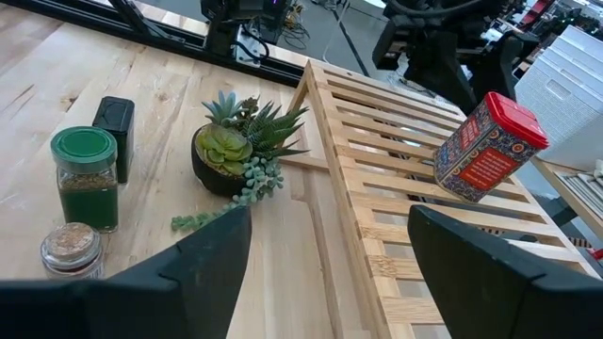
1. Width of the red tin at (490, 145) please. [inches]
2.3 inches.
